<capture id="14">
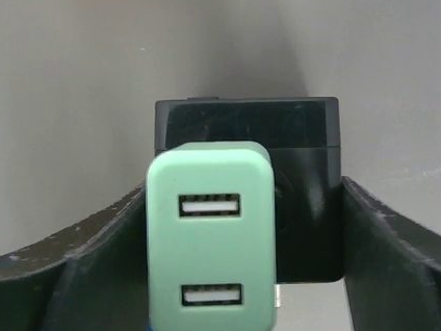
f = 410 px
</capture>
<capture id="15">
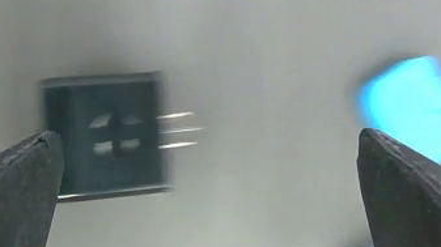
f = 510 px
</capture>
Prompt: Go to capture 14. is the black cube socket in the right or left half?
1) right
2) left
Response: 1) right

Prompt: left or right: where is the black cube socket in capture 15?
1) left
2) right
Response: 1) left

